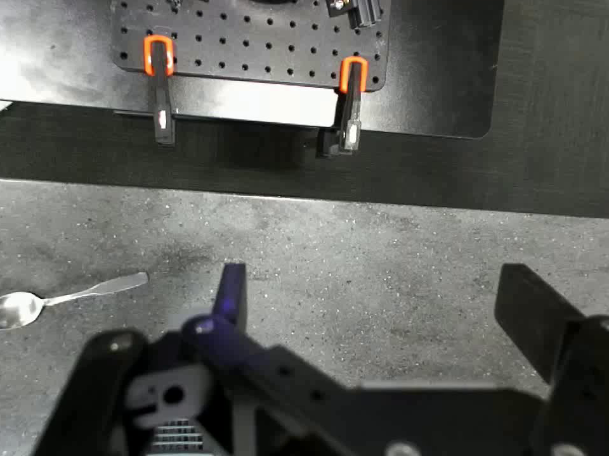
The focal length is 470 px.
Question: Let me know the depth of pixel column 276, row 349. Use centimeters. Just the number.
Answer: 9.8

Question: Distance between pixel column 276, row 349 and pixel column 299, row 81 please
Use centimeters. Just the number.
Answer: 41.8

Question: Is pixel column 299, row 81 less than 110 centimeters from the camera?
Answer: yes

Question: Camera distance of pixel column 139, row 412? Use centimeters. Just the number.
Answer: 10.2

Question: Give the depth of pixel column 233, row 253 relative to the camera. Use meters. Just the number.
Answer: 0.547

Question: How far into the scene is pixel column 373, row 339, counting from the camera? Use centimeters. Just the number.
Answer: 61.5

